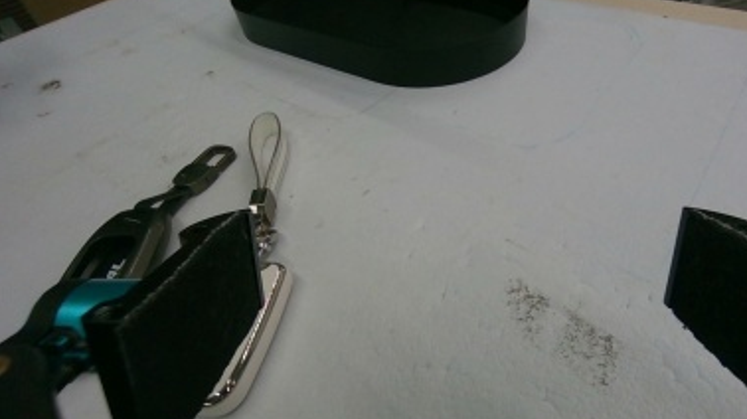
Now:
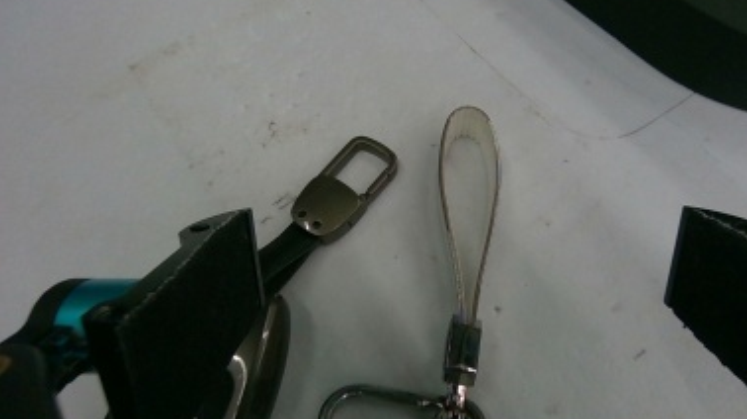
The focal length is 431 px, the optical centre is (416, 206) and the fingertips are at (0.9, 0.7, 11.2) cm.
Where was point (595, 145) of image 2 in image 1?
[345, 119]
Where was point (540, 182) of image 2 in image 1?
[314, 141]
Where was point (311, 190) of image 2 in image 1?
[185, 170]
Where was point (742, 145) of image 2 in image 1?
[423, 100]
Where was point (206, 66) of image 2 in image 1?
[124, 143]
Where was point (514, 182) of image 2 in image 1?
[300, 145]
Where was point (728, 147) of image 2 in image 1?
[416, 103]
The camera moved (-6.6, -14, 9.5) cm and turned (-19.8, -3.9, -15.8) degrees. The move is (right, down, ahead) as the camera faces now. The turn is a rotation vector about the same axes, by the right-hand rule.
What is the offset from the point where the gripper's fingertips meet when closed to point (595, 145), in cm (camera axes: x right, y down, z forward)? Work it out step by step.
Match in image 1: (345, 119)
Lens distortion: small
With the camera's turn undone = (345, 119) rotated by (19.8, 3.9, 15.8) degrees = (419, -67)
Shift in y = -67 - 145 = -212 px
Pixels from centre = -67 - 206 = -273 px
Depth = (focal length × move down - pixels from centre × move ahead) / shift = (431 × (-14) - (-273) × 9.5) / (-212) = (-6034 - (-2593.5)) / (-212) = -3440.5 / (-212) = 16.2 cm
Right of the camera = (x - centre x) × depth / focal length = (595 - 416) × 16.2 / 431 = 6.7 cm
Down from the camera = (y - centre y) × depth / focal length = (145 - 206) × 16.2 / 431 = -2.3 cm
Offset = (right, down, depth) - fingertips = (6.7, -2.3, 16.2) - (0.9, 0.7, 11.2) = (5.8, -3.0, 5.0) cm
Is that point where the fingertips would close? no
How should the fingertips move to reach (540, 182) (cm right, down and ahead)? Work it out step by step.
Match in image 1: (314, 141)
Lens distortion: small
With the camera's turn undone = (314, 141) rotated by (19.8, 3.9, 15.8) degrees = (379, -49)
Shift in y = -49 - 182 = -231 px
Pixels from centre = -49 - 206 = -255 px
Depth = (focal length × move down - pixels from centre × move ahead) / shift = (431 × (-14) - (-255) × 9.5) / (-231) = (-6034 - (-2422.5)) / (-231) = -3611.5 / (-231) = 15.6 cm
Right of the camera = (x - centre x) × depth / focal length = (540 - 416) × 15.6 / 431 = 4.5 cm
Down from the camera = (y - centre y) × depth / focal length = (182 - 206) × 15.6 / 431 = -0.9 cm
Offset = (right, down, depth) - fingertips = (4.5, -0.9, 15.6) - (0.9, 0.7, 11.2) = (3.6, -1.6, 4.4) cm
Is that point where the fingertips would close? no
